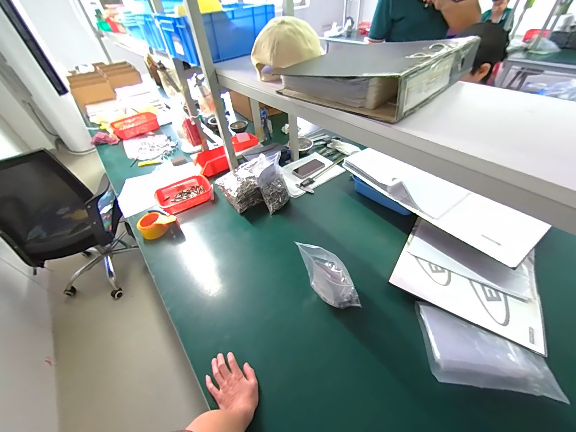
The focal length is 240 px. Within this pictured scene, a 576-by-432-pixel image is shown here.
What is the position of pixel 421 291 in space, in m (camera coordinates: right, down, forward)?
(0.369, 0.207, 0.668)

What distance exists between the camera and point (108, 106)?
6.495 ft

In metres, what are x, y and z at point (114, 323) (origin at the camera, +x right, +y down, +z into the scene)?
(-1.273, 0.786, 1.780)

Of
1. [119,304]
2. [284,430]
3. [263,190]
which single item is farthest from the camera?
[119,304]

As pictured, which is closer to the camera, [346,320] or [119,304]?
[346,320]

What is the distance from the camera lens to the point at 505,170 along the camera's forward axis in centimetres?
33.3

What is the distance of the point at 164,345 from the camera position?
180.2 centimetres

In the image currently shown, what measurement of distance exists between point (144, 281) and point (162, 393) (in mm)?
790

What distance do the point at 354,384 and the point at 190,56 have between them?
1.058m

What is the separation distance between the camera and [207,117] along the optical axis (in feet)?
5.251

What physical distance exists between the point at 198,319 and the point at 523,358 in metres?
0.780

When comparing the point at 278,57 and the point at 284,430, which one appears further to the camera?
the point at 278,57

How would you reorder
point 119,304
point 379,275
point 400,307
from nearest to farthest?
point 400,307 → point 379,275 → point 119,304

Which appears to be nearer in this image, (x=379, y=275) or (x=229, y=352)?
(x=229, y=352)

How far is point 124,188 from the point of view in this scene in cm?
117.0

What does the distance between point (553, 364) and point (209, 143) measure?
5.054ft

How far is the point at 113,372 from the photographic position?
1743 mm

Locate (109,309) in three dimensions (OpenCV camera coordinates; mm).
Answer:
(-1313, 685, 1784)

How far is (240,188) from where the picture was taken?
916 millimetres

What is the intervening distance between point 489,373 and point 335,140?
1090 millimetres

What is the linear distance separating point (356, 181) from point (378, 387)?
2.397ft

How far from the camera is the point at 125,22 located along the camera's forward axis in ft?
4.399

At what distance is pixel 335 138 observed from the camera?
1328 mm
